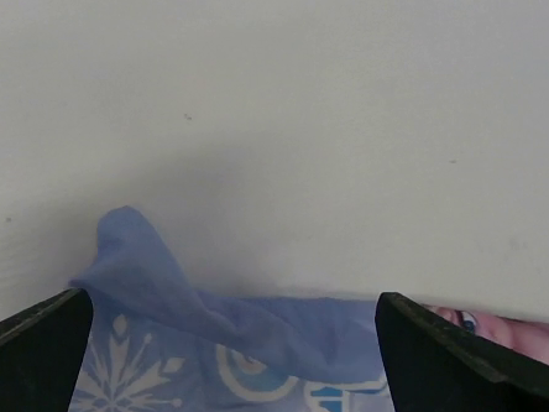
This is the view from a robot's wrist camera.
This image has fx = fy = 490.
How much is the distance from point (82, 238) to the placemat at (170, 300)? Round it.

About 5 cm.

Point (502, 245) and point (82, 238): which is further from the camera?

point (502, 245)

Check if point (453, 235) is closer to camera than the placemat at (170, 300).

no

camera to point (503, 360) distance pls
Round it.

I'd estimate 9 cm.

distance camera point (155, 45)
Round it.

Maybe 24 cm.

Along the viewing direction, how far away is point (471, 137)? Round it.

I'd estimate 32 cm.

